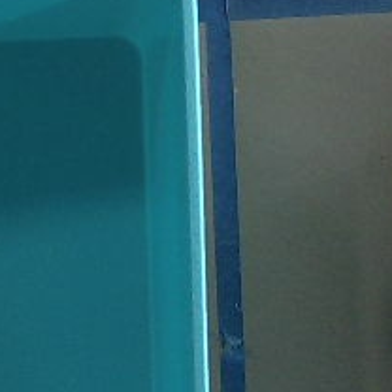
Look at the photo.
- Give me the range from the camera to the surface at <176, 8>.
Options: 0.125 m | 0.266 m | 0.059 m | 0.566 m
- 0.266 m
- Can you estimate how far the surface at <97, 217> is from the surface at <359, 240>?
Options: 0.106 m | 0.150 m
- 0.106 m
- How far is it from the surface at <176, 8> over to the surface at <136, 334>?
Options: 0.146 m | 0.250 m
- 0.146 m
- the surface at <136, 334> further than 0.2 m from cam
Options: No | Yes
- Yes
- How far does the camera sit from the surface at <359, 240>?
Options: 0.365 m | 0.182 m
- 0.365 m
- Please report the distance between the lens and the surface at <116, 285>.
Options: 0.355 m | 0.183 m
- 0.355 m
- How far does the surface at <230, 176> sit from the surface at <116, 285>?
Options: 0.064 m | 0.114 m
- 0.064 m
- The surface at <230, 176> closer than 0.7 m to the lens?
Options: Yes | No
- Yes
